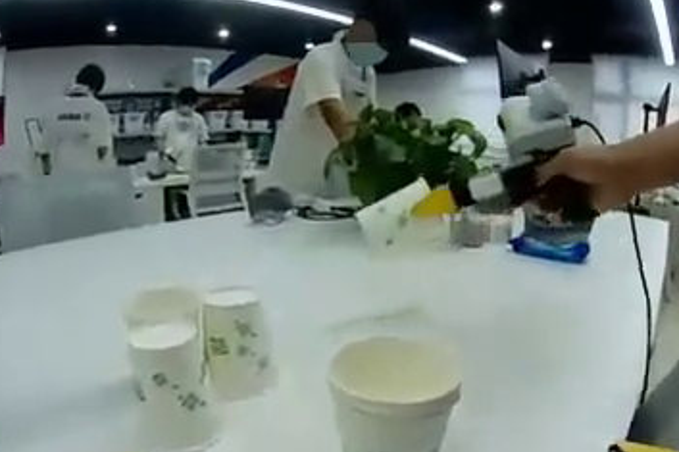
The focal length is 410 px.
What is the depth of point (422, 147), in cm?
83.5
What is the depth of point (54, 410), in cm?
26.5
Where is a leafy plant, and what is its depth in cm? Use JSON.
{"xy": [395, 150], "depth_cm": 82.0}
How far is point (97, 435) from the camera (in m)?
0.250
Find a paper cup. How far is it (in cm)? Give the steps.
Location: (395, 387)
Opposite edges: (337, 422), (447, 422)
Apparent size = 447 - 337 = 110 px
Physical size ≈ 5.8 cm
Distance = focal length · physical size / apparent size = 410 · 5.8 / 110 = 21.6 cm
